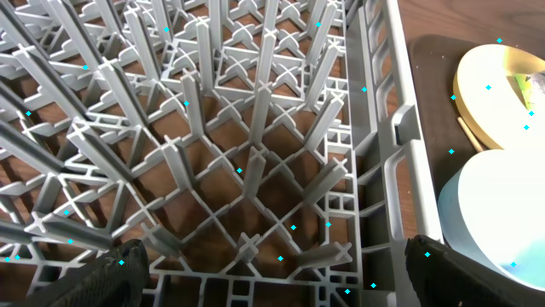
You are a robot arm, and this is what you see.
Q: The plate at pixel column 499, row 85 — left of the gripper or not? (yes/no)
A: No
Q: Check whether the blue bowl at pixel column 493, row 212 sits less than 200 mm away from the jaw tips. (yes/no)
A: No
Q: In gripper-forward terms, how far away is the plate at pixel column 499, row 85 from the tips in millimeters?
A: Around 292 mm
